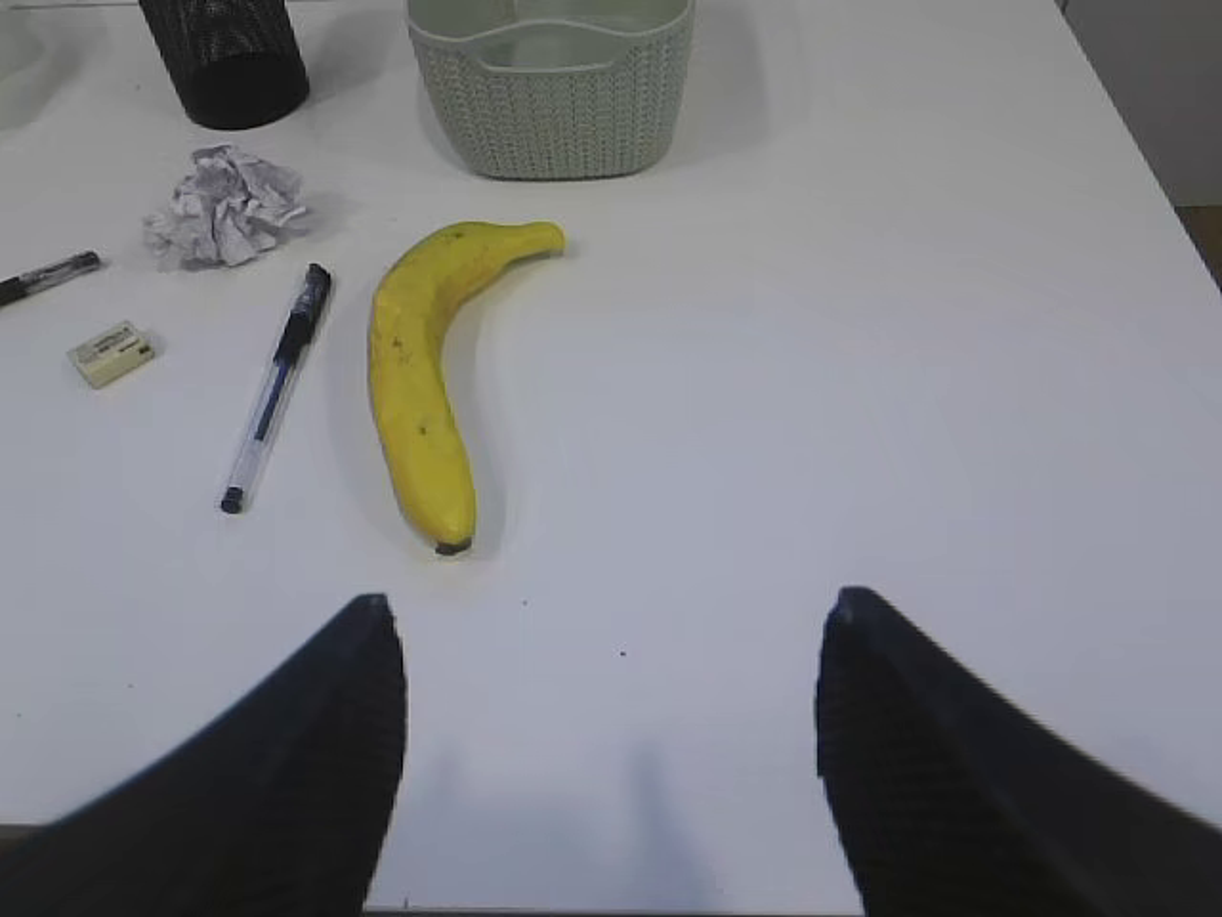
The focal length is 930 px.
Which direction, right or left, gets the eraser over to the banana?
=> right
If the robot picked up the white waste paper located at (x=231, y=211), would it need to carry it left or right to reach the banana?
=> right
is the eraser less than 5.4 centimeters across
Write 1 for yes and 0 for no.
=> 1
